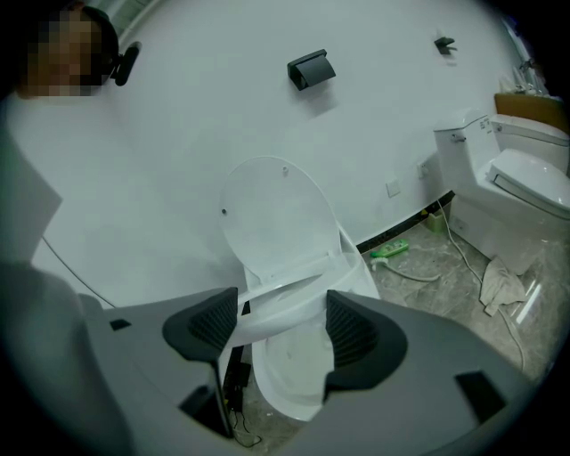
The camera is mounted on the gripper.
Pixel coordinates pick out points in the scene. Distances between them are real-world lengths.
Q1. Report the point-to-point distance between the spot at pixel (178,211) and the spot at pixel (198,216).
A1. 6.4 in

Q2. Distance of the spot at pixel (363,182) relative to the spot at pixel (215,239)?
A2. 39.1 in

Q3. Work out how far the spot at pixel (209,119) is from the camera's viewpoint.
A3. 20.3 in

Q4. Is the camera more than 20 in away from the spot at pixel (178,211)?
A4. Yes

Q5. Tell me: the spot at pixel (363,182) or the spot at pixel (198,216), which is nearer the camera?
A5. The spot at pixel (363,182)

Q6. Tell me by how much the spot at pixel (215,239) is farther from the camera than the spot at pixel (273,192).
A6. 18.6 in

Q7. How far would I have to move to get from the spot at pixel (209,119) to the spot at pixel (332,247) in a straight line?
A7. 31.7 in

